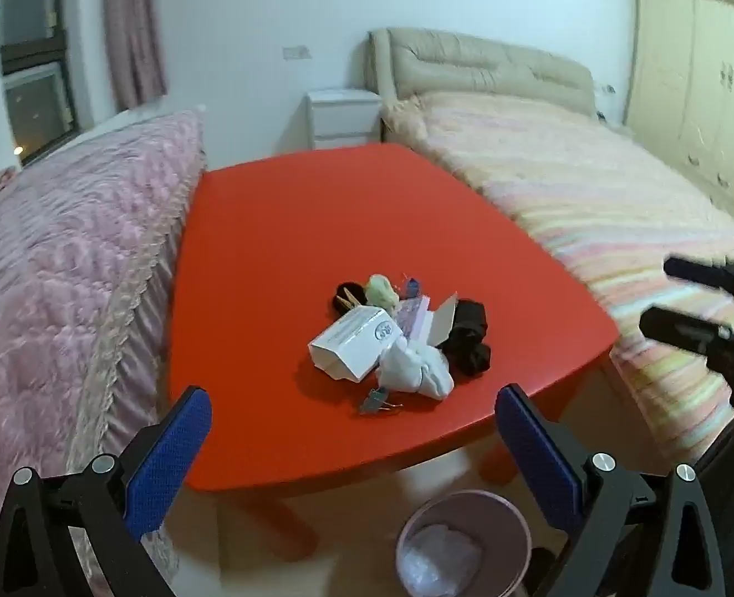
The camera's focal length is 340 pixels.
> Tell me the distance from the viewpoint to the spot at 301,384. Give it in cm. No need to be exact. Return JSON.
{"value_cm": 30}
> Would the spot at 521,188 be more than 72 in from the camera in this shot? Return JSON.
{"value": false}
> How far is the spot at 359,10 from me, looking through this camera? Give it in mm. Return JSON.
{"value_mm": 1412}
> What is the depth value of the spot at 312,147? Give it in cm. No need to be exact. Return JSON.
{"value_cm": 163}
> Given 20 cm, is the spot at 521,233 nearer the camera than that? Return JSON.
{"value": false}
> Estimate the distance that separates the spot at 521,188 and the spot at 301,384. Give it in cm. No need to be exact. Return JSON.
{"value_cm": 74}
